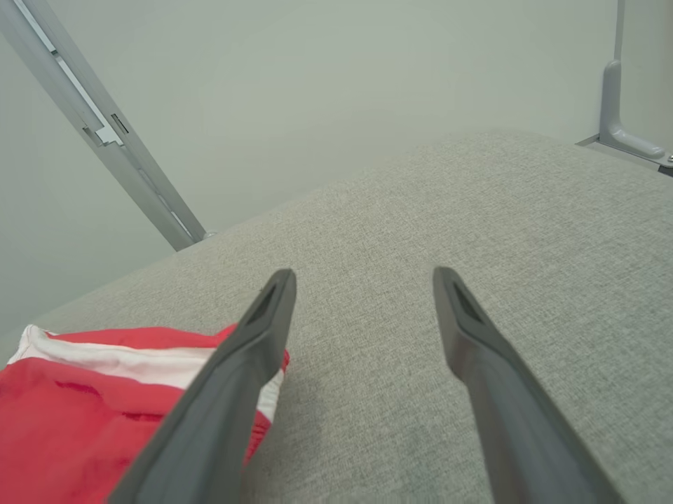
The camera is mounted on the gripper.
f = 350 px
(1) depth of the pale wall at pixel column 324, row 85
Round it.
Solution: 58 centimetres
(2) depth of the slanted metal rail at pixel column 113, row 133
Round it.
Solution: 56 centimetres
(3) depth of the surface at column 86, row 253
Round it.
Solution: 64 centimetres
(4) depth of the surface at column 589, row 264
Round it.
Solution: 19 centimetres
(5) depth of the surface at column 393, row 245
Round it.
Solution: 26 centimetres
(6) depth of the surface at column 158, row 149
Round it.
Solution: 59 centimetres
